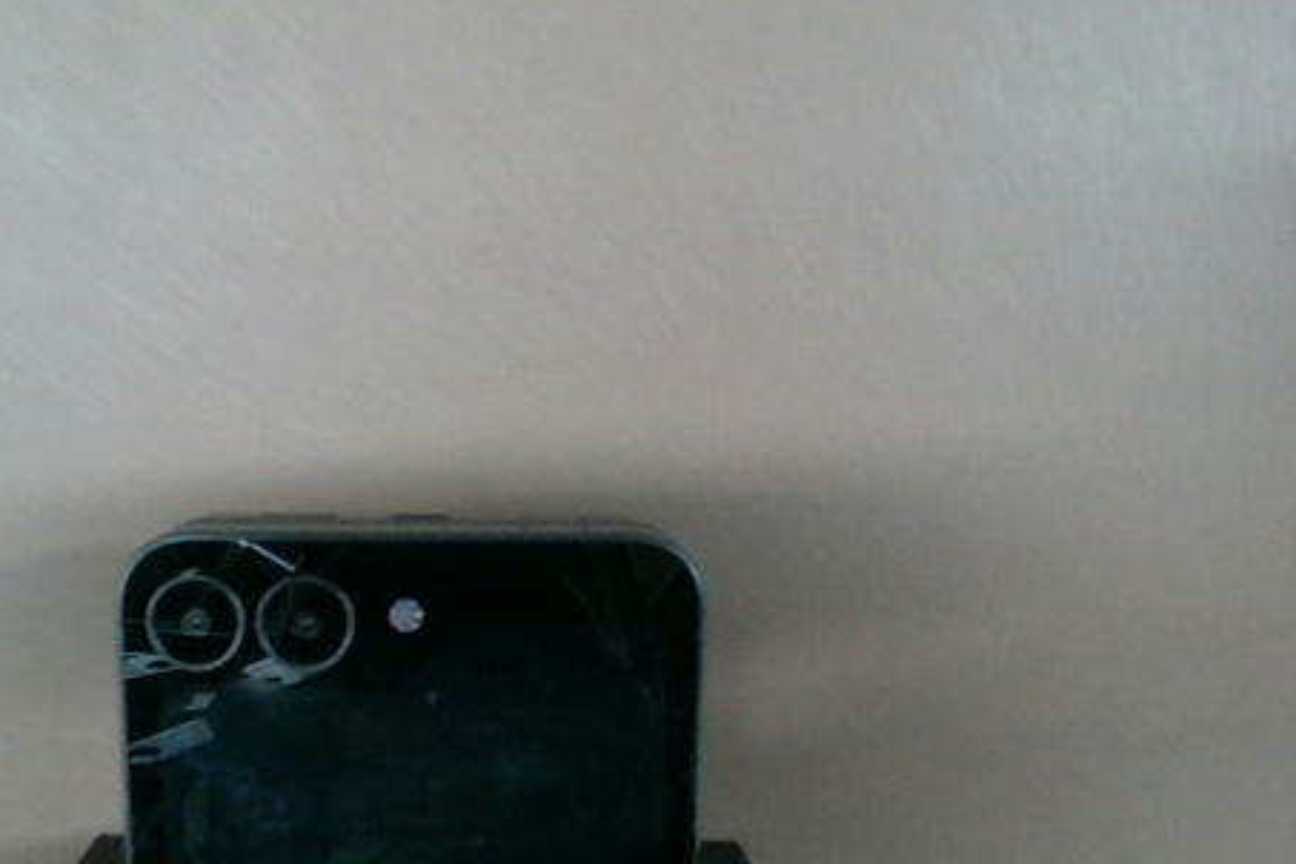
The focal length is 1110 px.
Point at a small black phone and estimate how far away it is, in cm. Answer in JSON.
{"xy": [410, 739], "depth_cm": 14.0}
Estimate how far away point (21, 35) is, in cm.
16.3
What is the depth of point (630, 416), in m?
0.19
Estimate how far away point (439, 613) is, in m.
0.14
